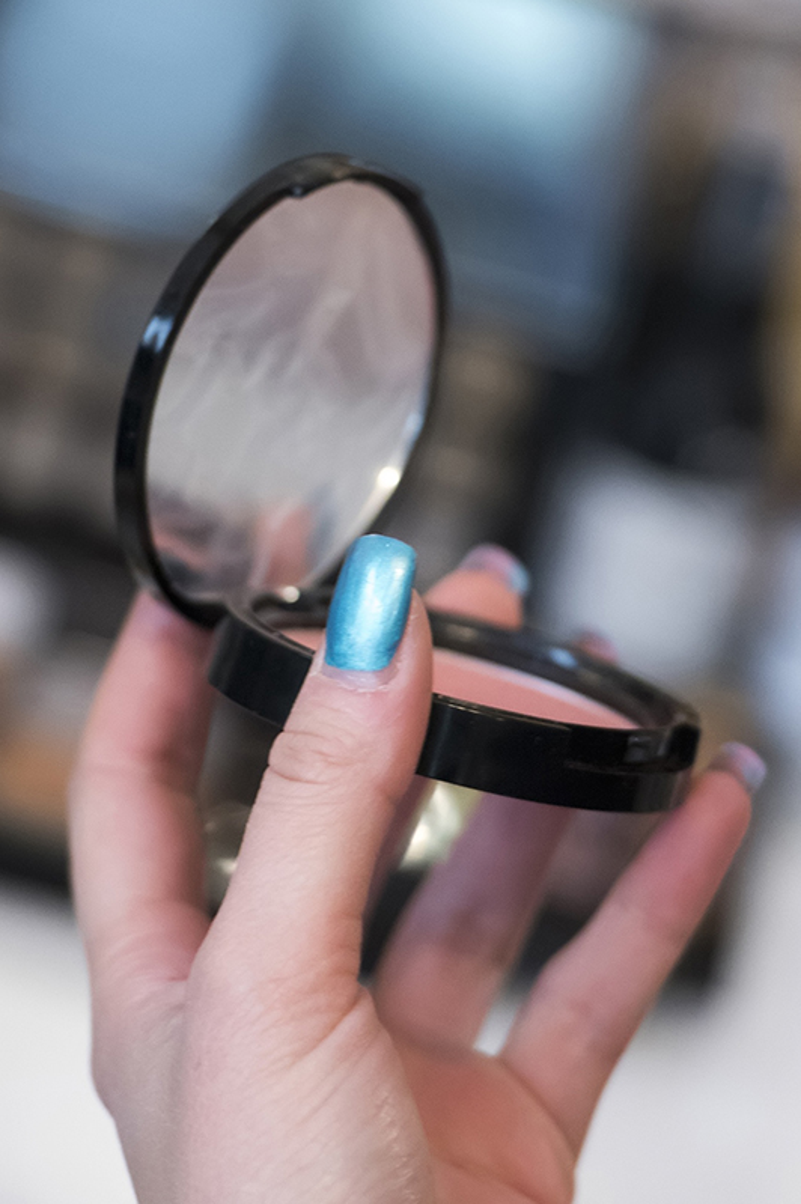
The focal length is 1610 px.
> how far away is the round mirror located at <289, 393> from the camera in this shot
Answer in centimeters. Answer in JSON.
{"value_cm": 22.3}
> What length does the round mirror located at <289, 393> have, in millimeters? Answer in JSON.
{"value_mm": 64}
